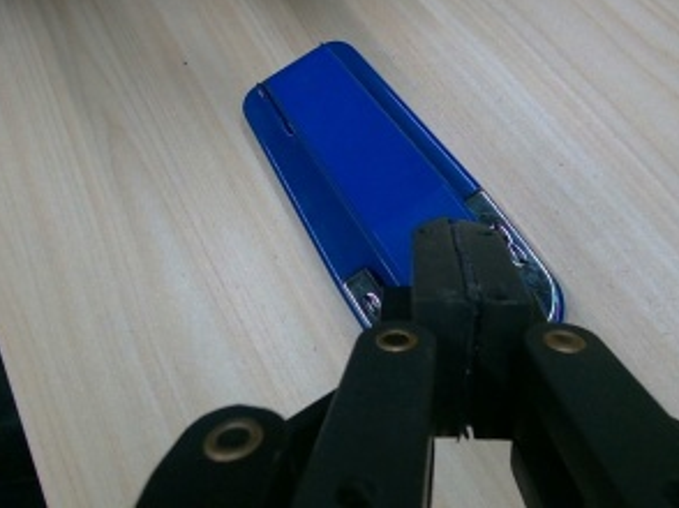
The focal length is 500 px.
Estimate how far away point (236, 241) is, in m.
0.178
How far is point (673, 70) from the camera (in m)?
0.181
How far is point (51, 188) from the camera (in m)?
0.195
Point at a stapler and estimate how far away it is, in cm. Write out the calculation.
Location: (370, 174)
Edges: (326, 265), (458, 164)
Size in pixels = √((458 − 326)² + (265 − 164)²) = 166 px
Real size ≈ 5.5 cm
Distance = focal length × real size ÷ size in pixels = 500 × 5.5 ÷ 166 = 16.6 cm
